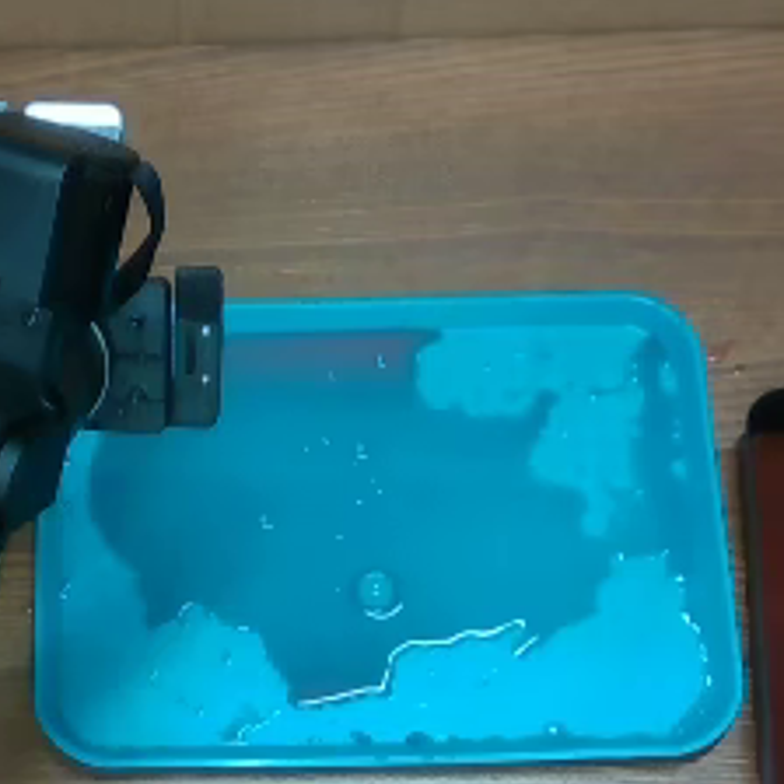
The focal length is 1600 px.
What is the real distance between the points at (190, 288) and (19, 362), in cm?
15.9
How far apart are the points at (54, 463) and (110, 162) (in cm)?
10.4
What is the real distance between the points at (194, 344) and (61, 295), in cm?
13.6
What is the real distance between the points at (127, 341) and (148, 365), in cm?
1.3
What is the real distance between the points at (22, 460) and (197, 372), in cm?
19.3
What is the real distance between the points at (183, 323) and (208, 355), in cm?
1.7
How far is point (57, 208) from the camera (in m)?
0.53
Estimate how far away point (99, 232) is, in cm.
55.3
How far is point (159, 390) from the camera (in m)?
0.67
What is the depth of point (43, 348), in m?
0.54
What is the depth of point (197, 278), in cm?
68.1
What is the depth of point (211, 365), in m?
0.69
